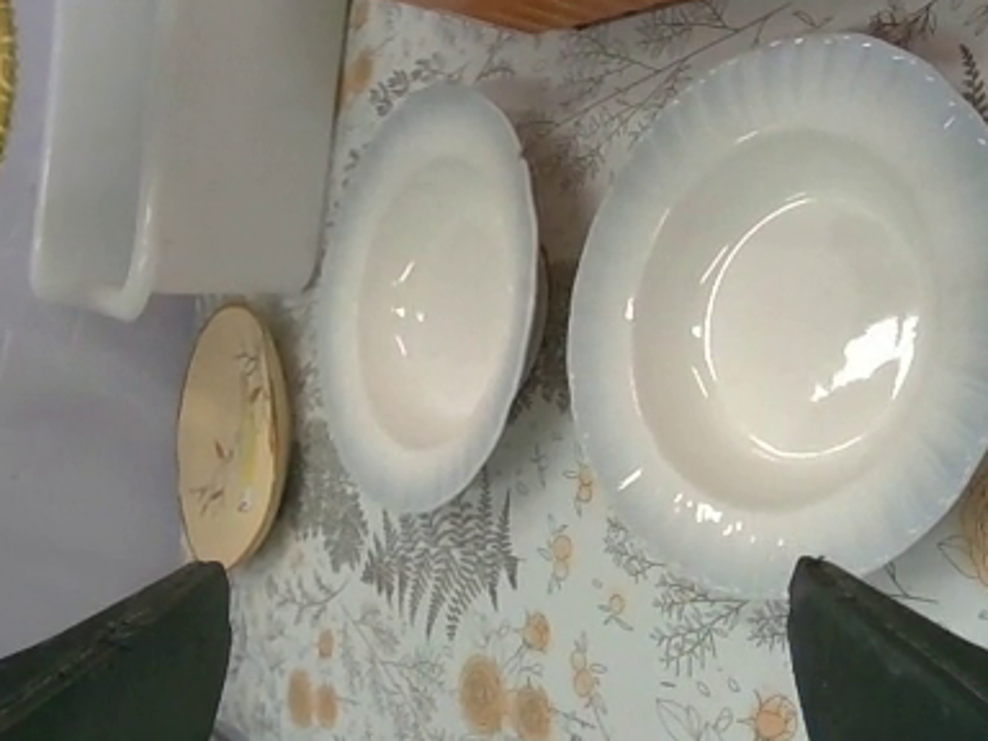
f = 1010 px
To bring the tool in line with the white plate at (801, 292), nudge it right.
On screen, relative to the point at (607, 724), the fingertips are higher.
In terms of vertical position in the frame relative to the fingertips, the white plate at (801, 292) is further up.
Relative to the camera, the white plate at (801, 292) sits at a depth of 13.7 inches.
